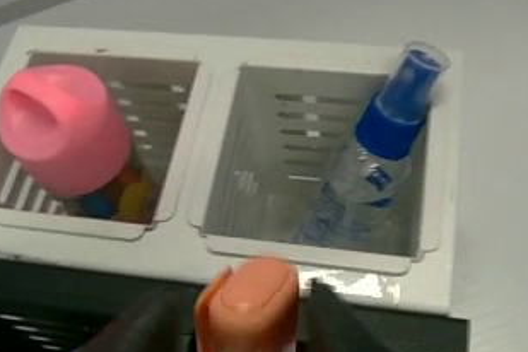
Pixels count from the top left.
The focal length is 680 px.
**Question:** Which one is closer up, the highlighter at (248, 311) or the cap at (58, 117)?
**Answer:** highlighter

**Question:** Judging by the image, how wide do you think the cap at (58, 117) is? (Unit: cm) Digits only.
**Answer:** 5.0

